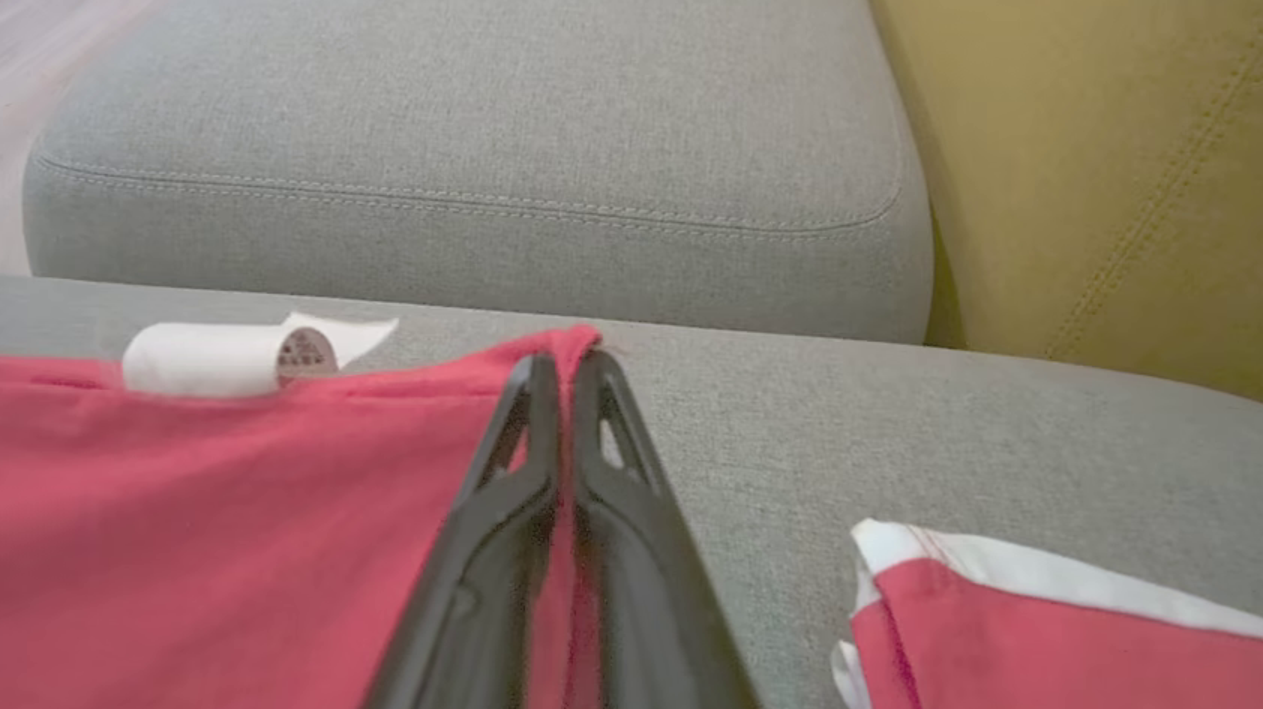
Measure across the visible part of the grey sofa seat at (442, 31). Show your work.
Actual span ~ 48.5 cm
Edge pixels: (161, 10), (887, 65)
Apparent span = sqrt((887 - 161)**2 + (65 - 10)**2) = 728 px
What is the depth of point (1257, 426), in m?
0.258
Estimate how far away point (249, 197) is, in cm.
40.1
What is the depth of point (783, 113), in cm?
41.1
